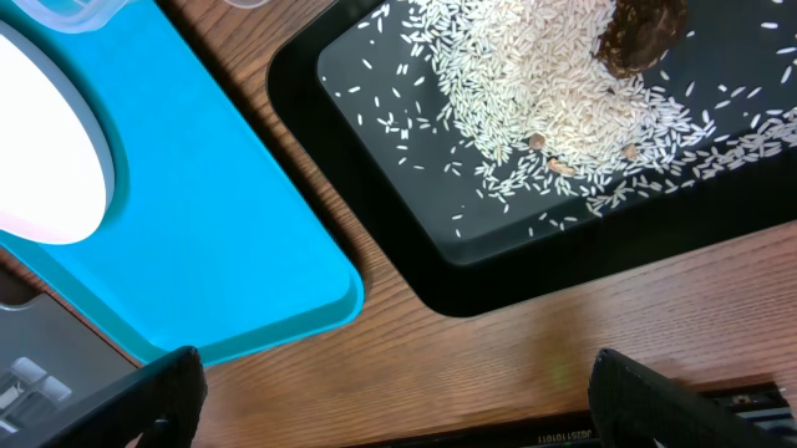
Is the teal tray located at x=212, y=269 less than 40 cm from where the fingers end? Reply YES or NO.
YES.
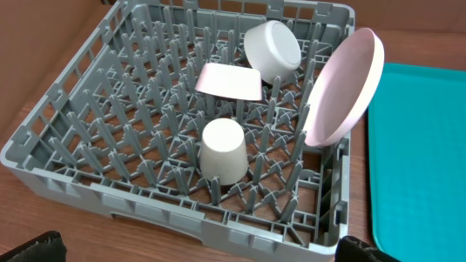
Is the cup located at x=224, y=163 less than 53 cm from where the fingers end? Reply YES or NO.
YES.
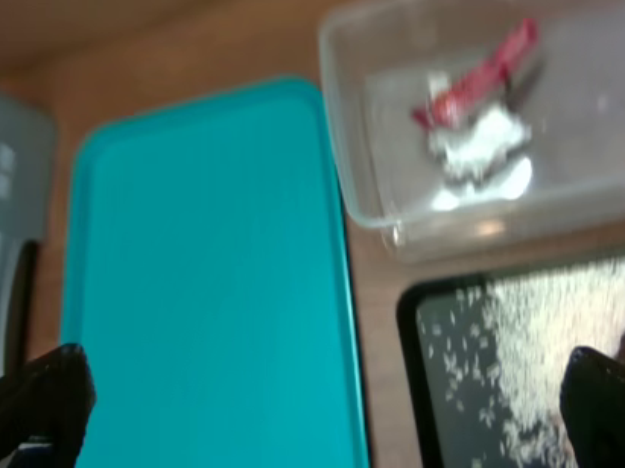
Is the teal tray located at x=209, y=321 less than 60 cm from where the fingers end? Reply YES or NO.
YES.
